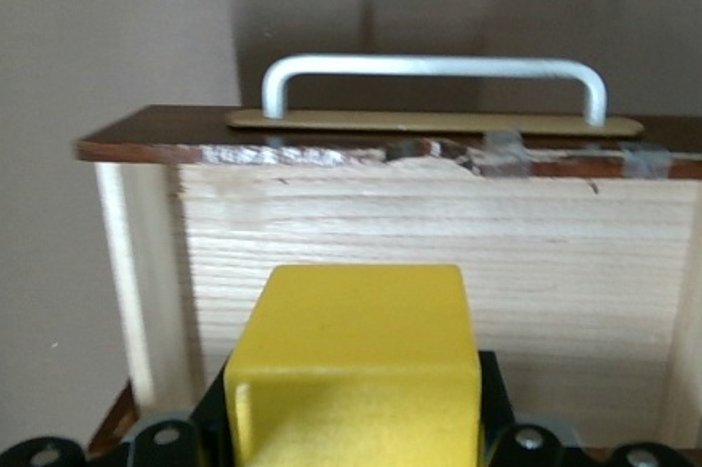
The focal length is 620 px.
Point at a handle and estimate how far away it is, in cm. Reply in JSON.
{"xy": [281, 71], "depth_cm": 30.1}
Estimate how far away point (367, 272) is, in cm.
15.7
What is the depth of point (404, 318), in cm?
13.4
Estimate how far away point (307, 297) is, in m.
0.14
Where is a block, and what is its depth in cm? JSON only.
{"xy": [352, 376], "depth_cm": 11.7}
